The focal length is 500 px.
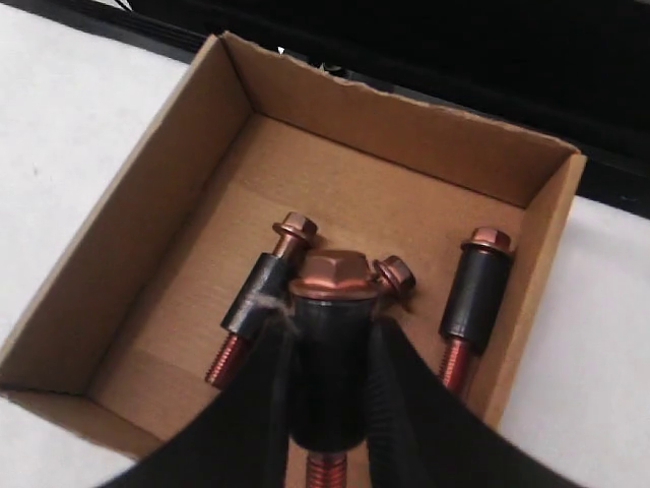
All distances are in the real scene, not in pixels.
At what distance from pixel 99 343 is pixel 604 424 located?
19.2 centimetres

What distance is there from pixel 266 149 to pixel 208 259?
59 millimetres

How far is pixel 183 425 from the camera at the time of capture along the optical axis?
190mm

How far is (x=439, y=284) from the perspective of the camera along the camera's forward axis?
20.2cm

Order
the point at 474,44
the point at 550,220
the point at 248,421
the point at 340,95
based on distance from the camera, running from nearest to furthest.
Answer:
1. the point at 248,421
2. the point at 550,220
3. the point at 340,95
4. the point at 474,44

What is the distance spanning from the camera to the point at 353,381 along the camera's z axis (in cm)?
10.5

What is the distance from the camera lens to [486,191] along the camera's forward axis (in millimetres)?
212

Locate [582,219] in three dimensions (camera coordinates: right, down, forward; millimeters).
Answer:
(107, 0, 210)

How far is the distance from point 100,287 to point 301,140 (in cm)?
10.7

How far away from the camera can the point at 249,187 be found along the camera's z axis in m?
0.228

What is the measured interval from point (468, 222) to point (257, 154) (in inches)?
3.99

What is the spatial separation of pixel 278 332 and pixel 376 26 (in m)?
0.188

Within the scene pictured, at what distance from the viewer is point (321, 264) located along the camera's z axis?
0.111 m

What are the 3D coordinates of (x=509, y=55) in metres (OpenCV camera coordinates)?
(0.081, -0.074, 0.224)

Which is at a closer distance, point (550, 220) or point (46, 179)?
point (550, 220)

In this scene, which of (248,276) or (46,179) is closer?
(248,276)

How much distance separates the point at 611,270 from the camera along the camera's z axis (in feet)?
0.655

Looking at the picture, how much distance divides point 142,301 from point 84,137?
9.4 centimetres

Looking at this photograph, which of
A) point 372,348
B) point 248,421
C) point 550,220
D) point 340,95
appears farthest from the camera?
point 340,95

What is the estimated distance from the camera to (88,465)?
18.8 centimetres

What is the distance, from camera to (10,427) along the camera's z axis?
196 millimetres

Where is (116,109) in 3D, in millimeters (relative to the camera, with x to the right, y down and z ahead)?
(-108, -56, 254)

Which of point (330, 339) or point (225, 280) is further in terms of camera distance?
point (225, 280)
